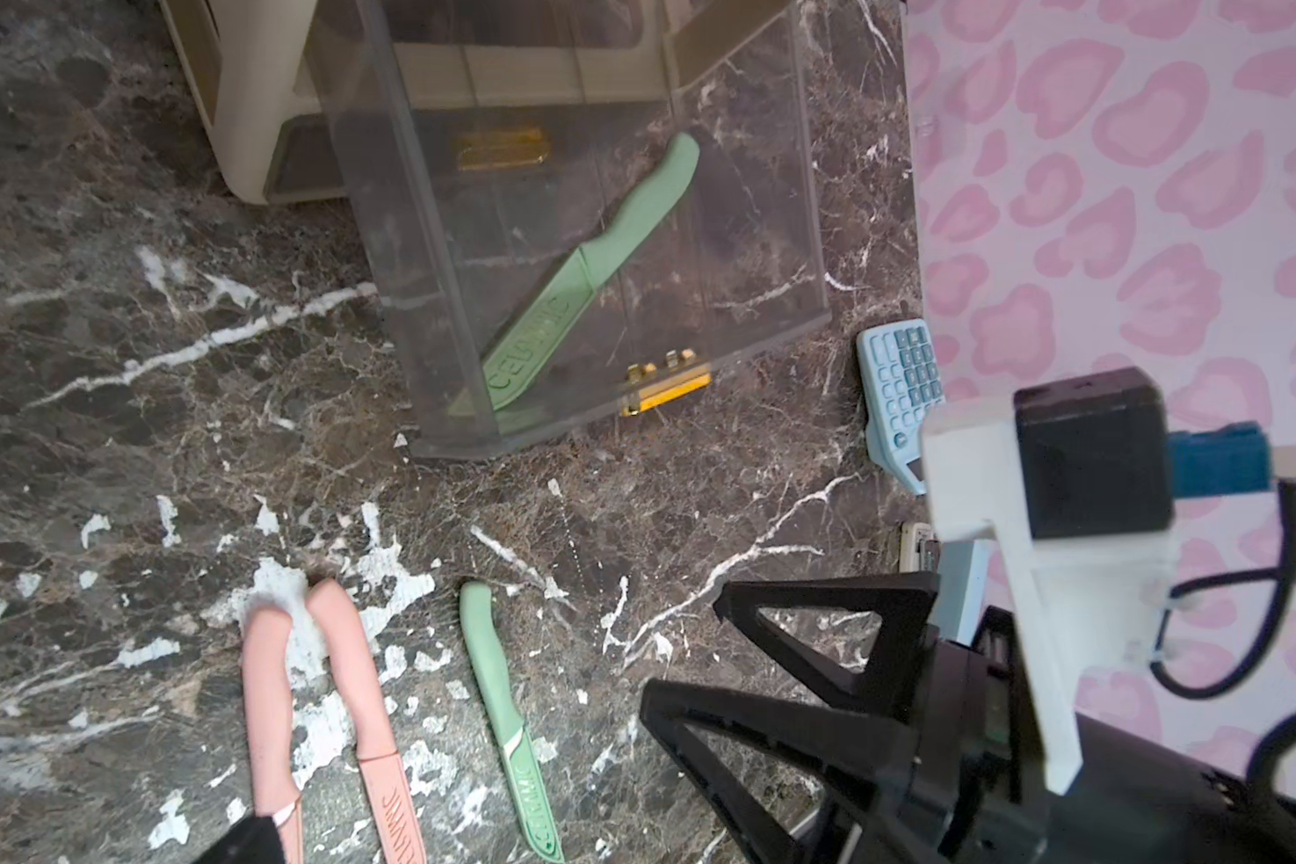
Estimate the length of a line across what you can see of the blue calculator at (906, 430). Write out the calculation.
Actual span ≈ 15.1 cm
Endpoints: (894, 323), (913, 492)
Span in pixels = √((913 - 894)² + (492 - 323)²) = 170 px
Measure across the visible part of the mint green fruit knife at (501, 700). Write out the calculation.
Actual span ≈ 16.5 cm
Endpoints: (469, 583), (545, 860)
Span in pixels = √((545 - 469)² + (860 - 583)²) = 287 px
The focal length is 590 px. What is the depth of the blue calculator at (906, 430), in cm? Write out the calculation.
Depth = focal length × actual span / span in pixels = 590 × 15.1 / 170 = 52.4 cm
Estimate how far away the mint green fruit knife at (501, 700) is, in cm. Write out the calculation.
Depth = focal length × actual span / span in pixels = 590 × 16.5 / 287 = 33.9 cm
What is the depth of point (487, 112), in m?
0.225
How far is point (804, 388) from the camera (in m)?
0.490
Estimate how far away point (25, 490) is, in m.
0.221
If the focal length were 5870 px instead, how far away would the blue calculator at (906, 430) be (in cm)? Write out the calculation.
Depth = focal length × actual span / span in pixels = 5870 × 15.1 / 170 = 521.4 cm
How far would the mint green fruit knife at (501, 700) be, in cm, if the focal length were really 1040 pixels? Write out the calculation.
Depth = focal length × actual span / span in pixels = 1040 × 16.5 / 287 = 59.8 cm
